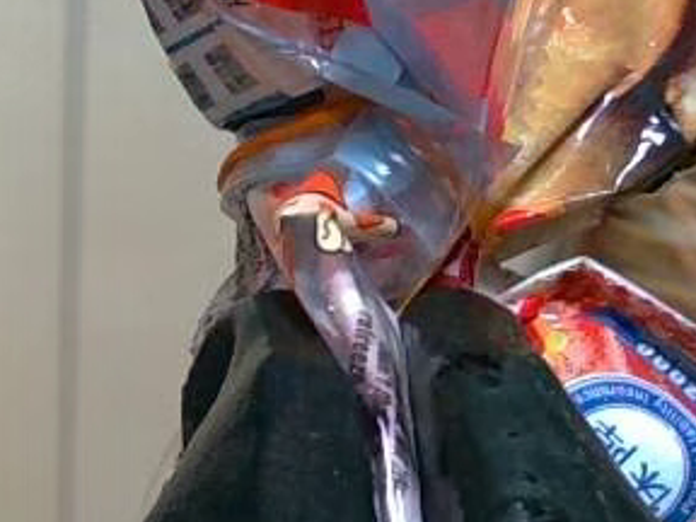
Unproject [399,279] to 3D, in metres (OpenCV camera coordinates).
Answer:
(0.004, 0.002, 0.086)

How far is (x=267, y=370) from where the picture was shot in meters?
0.07

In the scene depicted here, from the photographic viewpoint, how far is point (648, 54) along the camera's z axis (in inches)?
3.82

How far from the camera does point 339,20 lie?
0.295 feet

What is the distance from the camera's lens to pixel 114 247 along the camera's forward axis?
612mm

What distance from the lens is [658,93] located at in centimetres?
9.7

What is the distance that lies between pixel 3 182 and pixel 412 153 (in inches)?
21.98

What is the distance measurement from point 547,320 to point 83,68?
481 mm

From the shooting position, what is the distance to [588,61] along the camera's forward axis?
0.10 metres

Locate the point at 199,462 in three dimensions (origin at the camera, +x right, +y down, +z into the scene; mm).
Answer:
(-10, 14, 69)

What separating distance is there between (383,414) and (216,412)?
13mm

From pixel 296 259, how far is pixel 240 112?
0.076 feet

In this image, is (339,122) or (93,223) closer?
(339,122)

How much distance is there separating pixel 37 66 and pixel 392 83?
0.51 metres

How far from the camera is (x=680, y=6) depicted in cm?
9.7

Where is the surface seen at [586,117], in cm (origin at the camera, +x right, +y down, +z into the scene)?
(2.3, -1.4, 9.7)

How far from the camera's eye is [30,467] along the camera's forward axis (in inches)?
29.20

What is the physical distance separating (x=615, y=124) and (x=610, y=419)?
0.115 ft

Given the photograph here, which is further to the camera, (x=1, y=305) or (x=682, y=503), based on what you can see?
(x=1, y=305)

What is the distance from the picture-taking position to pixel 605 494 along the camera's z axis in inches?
2.61
